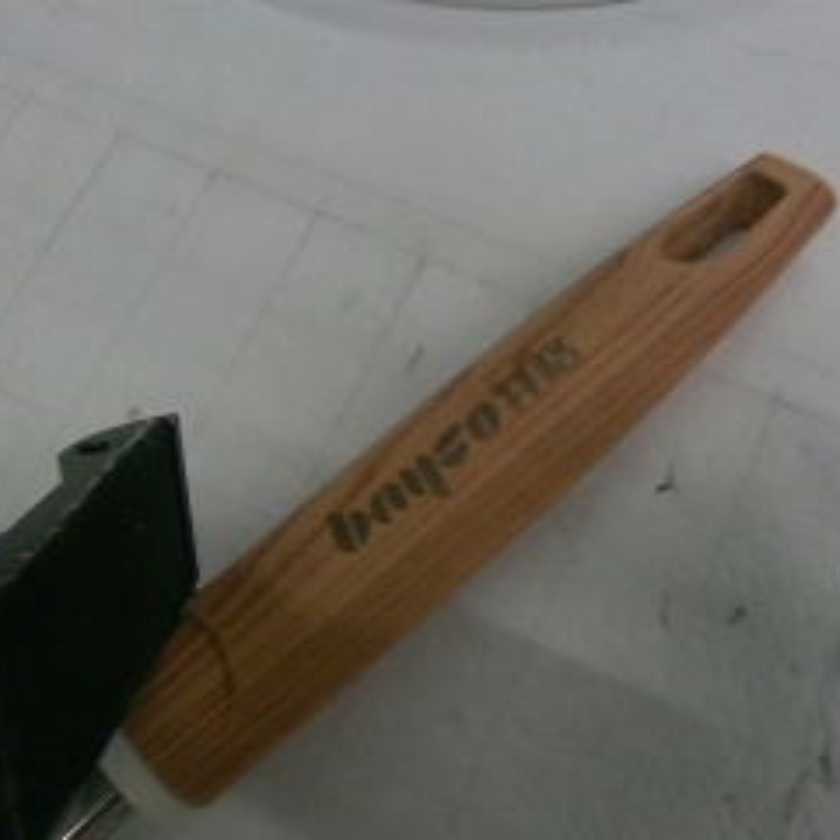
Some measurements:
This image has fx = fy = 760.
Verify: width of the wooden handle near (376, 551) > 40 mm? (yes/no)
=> No
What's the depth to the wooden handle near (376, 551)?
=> Approximately 90 mm
